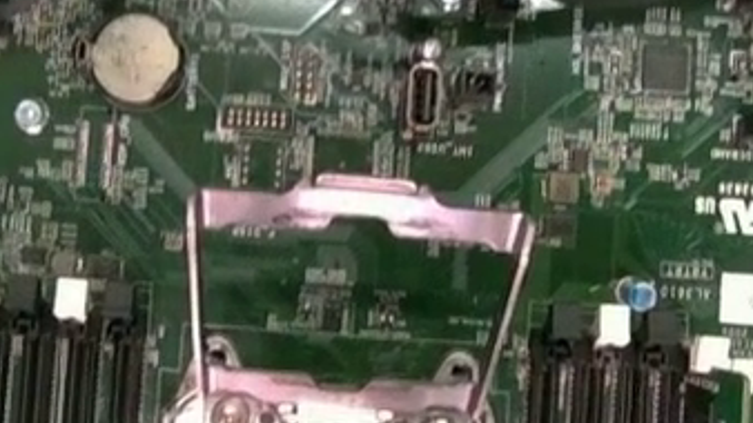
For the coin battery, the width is 0.8 in.
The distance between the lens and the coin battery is 7.9 in.
